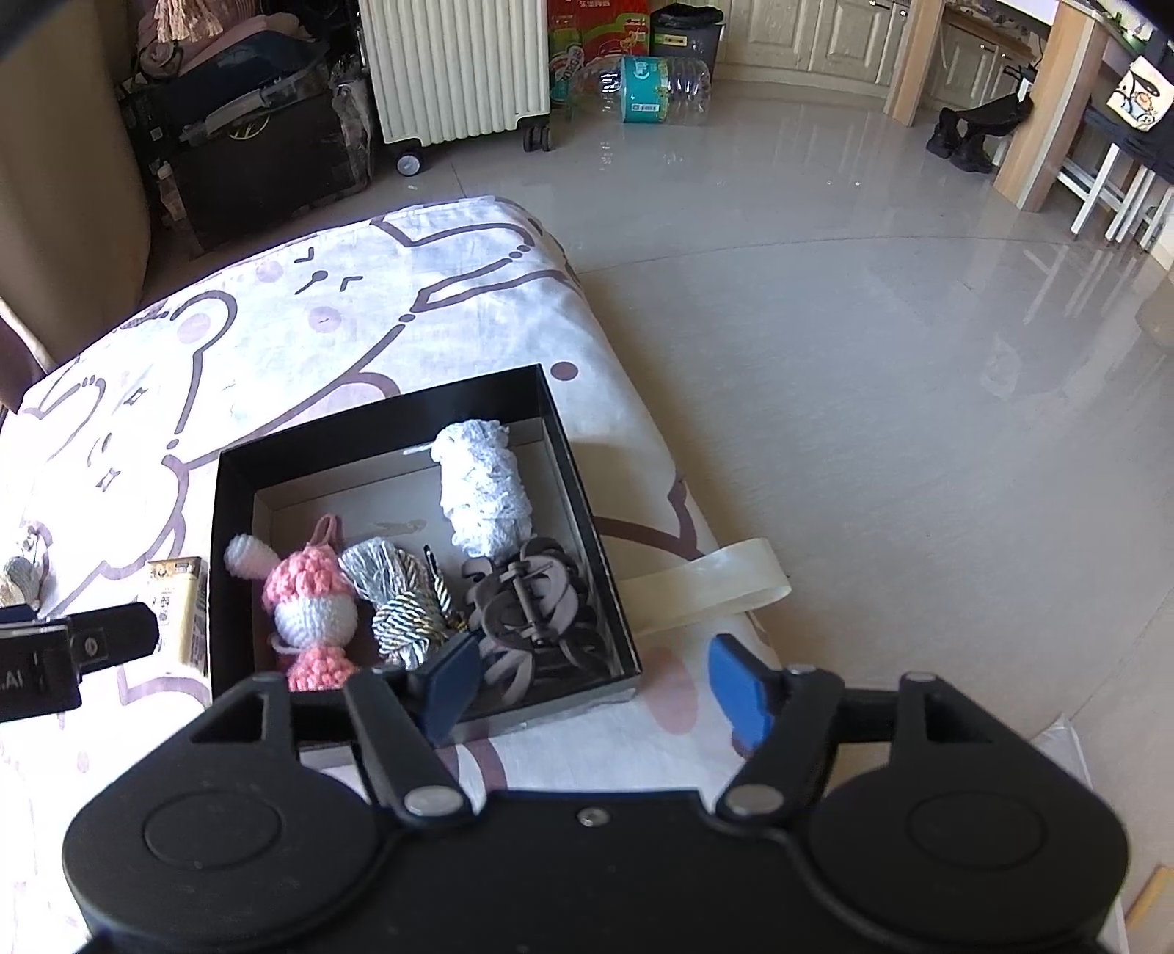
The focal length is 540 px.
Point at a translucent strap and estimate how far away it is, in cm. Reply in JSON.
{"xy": [705, 580], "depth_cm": 29.5}
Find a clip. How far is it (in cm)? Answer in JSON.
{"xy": [529, 602], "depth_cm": 23.7}
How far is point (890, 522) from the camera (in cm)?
52.0
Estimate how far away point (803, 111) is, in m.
1.242
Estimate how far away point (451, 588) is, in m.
0.285
